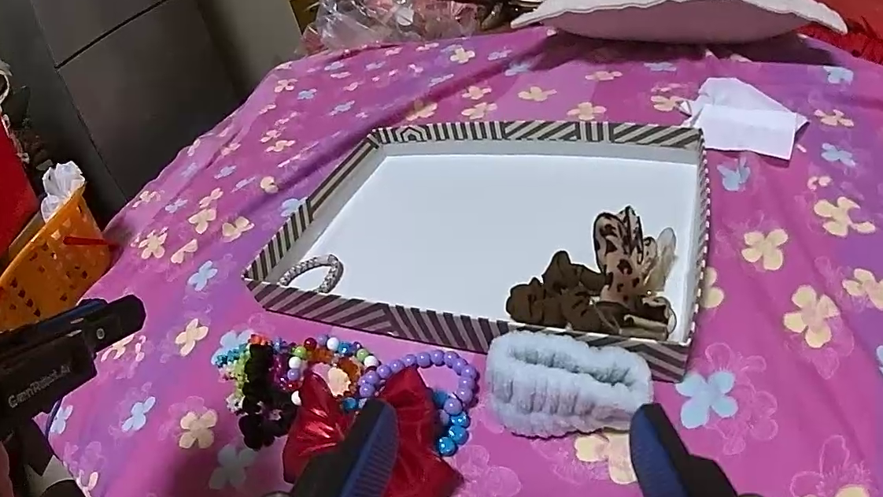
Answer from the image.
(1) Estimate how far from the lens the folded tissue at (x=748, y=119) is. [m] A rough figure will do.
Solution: approx. 0.40 meters
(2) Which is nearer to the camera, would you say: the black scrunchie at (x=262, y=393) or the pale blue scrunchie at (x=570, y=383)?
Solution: the pale blue scrunchie
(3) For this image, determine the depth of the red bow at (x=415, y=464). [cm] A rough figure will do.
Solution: approx. 23 centimeters
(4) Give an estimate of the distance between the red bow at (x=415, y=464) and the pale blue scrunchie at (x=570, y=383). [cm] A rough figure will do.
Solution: approx. 9 centimeters
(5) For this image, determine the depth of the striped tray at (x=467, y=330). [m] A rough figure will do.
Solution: approx. 0.28 meters
